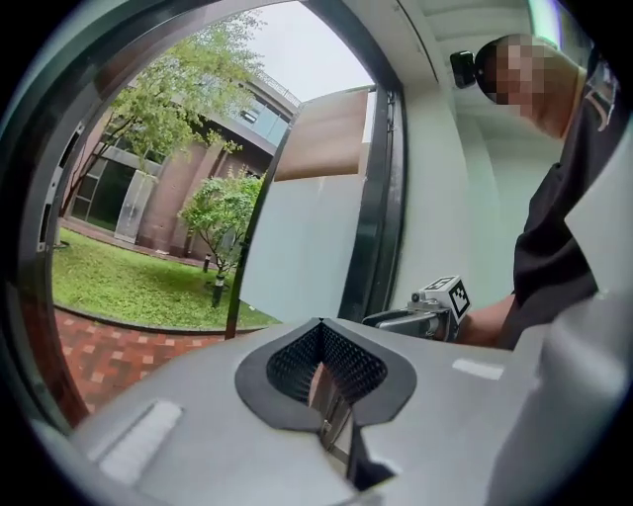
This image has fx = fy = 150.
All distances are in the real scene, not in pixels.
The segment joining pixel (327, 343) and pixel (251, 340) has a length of 2 in.
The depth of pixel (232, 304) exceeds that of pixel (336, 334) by 31 in.
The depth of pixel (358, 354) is 3 in.
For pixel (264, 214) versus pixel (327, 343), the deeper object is pixel (264, 214).
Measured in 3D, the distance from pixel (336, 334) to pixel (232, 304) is 40 in.
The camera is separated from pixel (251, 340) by 3 in.
